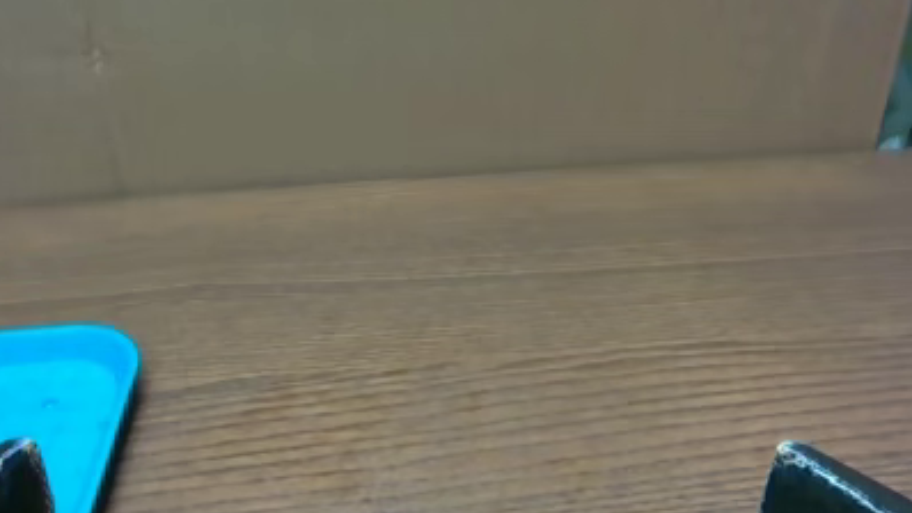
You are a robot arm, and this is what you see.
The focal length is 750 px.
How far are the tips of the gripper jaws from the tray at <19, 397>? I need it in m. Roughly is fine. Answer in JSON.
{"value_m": 0.37}
